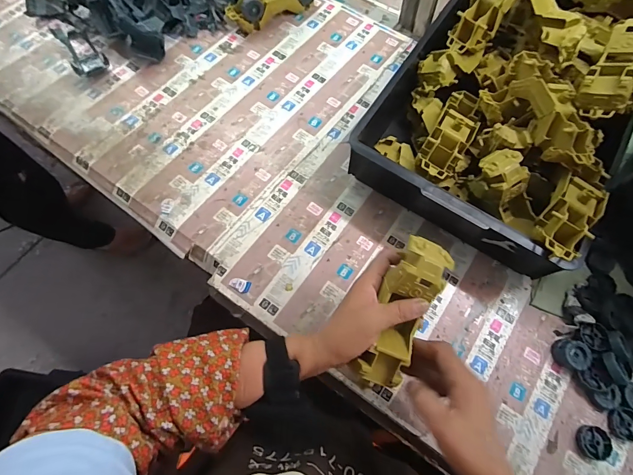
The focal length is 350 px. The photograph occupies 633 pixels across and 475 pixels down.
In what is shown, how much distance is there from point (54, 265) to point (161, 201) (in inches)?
38.36

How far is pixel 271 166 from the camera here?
57.1 centimetres

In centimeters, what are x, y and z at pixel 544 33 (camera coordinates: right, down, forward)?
(32.2, -28.7, 47.1)

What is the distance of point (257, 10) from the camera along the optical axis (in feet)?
2.15

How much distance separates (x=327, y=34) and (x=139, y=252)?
978 mm

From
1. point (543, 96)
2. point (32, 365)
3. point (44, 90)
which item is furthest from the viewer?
point (32, 365)

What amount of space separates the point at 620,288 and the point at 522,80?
1.069 feet

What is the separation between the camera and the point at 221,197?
21.65 inches

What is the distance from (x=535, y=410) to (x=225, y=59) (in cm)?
76.0

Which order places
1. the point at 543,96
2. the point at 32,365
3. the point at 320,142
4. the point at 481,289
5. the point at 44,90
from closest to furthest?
1. the point at 543,96
2. the point at 481,289
3. the point at 320,142
4. the point at 44,90
5. the point at 32,365

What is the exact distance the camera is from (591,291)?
0.47 m

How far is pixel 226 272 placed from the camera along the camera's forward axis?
0.51 metres

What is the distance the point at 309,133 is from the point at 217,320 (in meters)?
0.45

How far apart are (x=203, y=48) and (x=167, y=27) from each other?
73mm

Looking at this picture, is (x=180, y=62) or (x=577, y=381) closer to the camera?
(x=577, y=381)

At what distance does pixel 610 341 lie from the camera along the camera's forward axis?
432mm

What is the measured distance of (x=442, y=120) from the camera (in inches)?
19.41

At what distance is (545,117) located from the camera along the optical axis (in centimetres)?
43.1

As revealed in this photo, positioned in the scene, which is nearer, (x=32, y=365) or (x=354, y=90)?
(x=354, y=90)

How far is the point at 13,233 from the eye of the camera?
1322 mm

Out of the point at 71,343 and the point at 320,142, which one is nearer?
the point at 320,142

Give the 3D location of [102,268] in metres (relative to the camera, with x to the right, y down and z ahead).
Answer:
(-0.736, 0.106, 1.245)

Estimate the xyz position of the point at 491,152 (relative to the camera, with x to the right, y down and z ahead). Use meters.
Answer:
(0.247, -0.120, 0.473)
